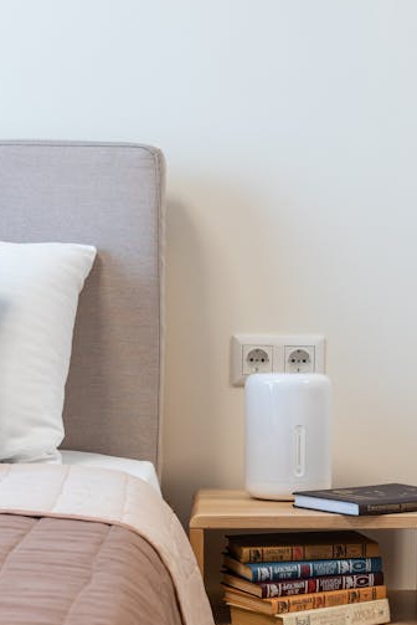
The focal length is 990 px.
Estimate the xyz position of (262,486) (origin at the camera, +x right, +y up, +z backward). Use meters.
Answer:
(0.09, -0.28, -1.60)

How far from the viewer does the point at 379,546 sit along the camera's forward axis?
1773 mm

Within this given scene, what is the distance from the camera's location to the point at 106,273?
1.70m

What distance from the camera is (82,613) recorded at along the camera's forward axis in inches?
29.6

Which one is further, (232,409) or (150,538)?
(232,409)

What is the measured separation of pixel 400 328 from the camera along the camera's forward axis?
1.83 meters

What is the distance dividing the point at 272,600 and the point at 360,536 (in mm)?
231

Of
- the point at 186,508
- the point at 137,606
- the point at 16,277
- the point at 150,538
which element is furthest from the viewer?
the point at 186,508

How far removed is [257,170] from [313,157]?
11 centimetres

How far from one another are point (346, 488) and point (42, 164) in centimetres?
75

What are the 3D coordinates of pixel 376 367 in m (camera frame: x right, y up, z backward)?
(0.31, -0.10, -1.83)

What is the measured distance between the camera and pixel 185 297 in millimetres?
1833

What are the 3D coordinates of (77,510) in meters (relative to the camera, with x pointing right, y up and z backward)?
(-0.15, -0.22, -1.11)

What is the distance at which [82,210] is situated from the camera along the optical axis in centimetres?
171

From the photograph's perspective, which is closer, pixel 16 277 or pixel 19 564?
pixel 19 564

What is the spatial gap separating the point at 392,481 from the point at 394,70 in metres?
0.76

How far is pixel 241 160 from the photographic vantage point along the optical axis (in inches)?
72.5

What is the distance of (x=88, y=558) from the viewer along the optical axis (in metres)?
0.92

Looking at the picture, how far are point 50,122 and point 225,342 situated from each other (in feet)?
1.69

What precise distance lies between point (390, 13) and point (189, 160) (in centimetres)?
46

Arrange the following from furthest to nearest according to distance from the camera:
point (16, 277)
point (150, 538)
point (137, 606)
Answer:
1. point (16, 277)
2. point (150, 538)
3. point (137, 606)

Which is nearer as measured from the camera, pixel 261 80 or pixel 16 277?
pixel 16 277

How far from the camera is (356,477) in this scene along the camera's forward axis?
1.82 metres
